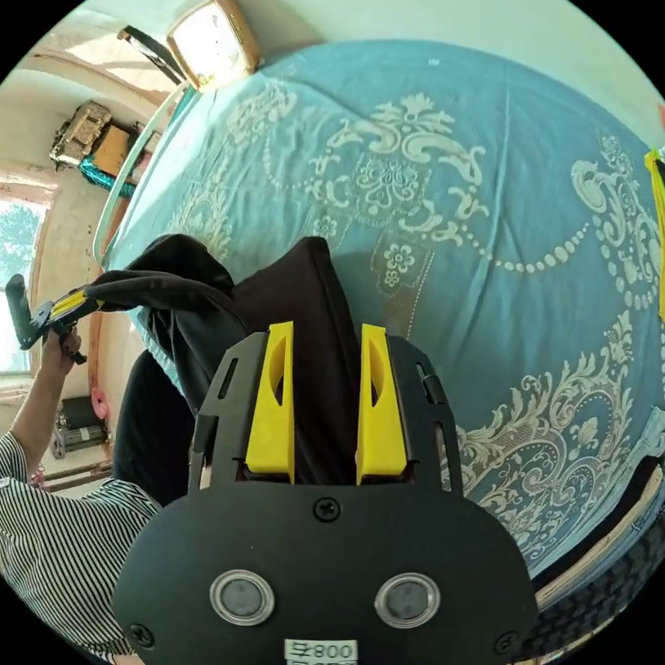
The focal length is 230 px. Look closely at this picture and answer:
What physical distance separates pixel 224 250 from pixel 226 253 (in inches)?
0.46

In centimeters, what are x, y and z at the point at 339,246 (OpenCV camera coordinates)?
(0.9, -11.4, 29.0)

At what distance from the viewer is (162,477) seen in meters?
0.381

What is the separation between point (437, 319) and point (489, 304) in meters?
0.063

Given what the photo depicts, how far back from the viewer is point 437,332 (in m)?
0.242

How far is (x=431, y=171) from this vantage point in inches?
9.68

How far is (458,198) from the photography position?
0.768 ft

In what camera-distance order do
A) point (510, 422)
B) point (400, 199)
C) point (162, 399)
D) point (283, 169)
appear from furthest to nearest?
point (162, 399) > point (283, 169) > point (400, 199) > point (510, 422)

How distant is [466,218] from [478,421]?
23.9 cm

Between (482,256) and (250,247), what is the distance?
1.107 feet

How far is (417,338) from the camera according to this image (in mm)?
250

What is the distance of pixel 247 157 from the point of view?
0.369 metres

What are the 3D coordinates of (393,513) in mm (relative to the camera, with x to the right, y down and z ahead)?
(15, 43, 43)

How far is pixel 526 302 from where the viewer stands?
0.202m

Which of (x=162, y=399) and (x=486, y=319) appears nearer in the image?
(x=486, y=319)

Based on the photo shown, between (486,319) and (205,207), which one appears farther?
(205,207)

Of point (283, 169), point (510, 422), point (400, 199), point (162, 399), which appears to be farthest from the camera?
point (162, 399)

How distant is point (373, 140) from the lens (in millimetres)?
275

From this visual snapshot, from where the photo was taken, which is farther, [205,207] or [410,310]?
[205,207]

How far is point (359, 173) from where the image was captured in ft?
0.930

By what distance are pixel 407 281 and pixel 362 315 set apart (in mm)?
67

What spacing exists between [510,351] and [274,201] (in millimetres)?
397

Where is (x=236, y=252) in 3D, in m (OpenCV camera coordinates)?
(-0.165, -0.139, 0.361)
